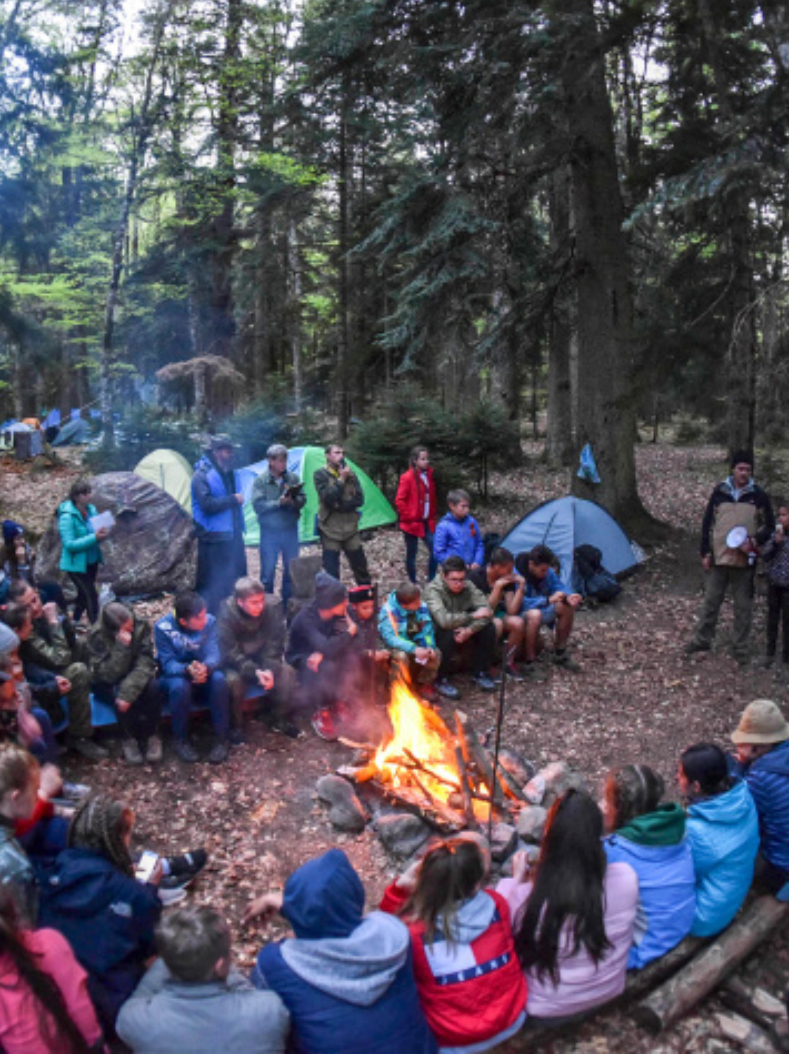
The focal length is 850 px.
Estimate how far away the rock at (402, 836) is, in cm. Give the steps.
Endpoints: (384, 815), (411, 856)
True span ≈ 30.7 cm
Apparent span = √((411 - 384)² + (856 - 815)²) = 49 px
Depth = focal length · true span / apparent span = 850 · 30.7 / 49 = 532.6 cm
